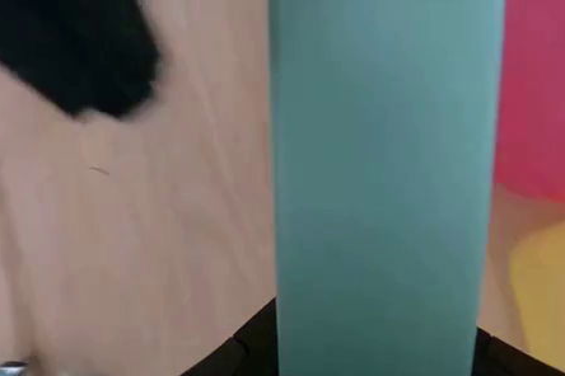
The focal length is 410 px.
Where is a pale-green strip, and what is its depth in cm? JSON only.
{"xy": [386, 64], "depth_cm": 4.8}
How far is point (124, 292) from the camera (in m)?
0.211
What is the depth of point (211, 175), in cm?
21.0
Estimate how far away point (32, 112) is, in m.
0.218
